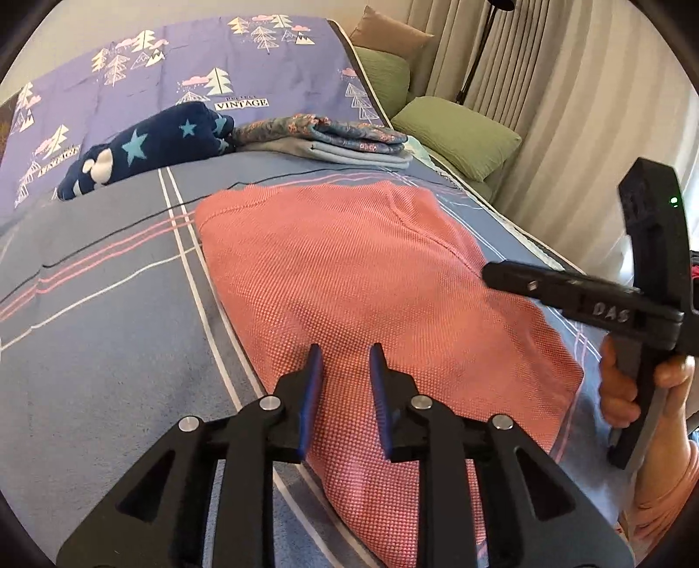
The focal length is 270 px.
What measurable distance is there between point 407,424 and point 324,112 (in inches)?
36.16

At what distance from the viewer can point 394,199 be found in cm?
23.1

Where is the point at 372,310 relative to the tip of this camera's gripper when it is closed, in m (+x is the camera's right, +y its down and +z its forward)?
(0.014, -0.021, 0.015)

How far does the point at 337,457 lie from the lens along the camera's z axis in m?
0.091

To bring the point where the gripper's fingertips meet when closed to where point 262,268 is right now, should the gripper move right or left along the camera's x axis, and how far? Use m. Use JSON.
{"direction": "left", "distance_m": 0.045}

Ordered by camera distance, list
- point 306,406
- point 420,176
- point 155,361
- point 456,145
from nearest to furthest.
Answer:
point 306,406
point 155,361
point 420,176
point 456,145

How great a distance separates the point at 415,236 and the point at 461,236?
4.4cm

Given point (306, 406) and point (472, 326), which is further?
point (472, 326)

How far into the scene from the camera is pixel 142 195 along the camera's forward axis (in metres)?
0.226

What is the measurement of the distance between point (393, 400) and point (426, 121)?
118.1 centimetres

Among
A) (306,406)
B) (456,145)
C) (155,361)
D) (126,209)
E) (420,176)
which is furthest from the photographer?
(456,145)

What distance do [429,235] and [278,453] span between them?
0.186m

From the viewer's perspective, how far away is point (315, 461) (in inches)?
3.64

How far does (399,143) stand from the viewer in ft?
1.376

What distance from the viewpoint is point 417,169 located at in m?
0.496

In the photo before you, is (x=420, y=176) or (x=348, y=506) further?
(x=420, y=176)

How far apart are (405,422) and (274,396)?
42mm

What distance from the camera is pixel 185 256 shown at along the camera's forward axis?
0.584ft

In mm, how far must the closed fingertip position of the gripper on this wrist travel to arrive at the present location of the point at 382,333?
22

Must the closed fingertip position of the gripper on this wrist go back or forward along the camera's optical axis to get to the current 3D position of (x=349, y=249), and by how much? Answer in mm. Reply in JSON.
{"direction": "forward", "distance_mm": 43}

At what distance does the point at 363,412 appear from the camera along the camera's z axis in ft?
0.351

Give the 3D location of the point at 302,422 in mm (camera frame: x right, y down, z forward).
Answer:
(-13, 40, 71)

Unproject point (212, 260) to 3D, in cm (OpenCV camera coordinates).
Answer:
(-8.2, -1.5, 14.9)

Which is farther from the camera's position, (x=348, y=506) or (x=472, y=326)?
(x=472, y=326)

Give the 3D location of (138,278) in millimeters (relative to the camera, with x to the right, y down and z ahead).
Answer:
(-152, -4, 153)

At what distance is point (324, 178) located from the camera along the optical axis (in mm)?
299

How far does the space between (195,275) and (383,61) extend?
4.374ft
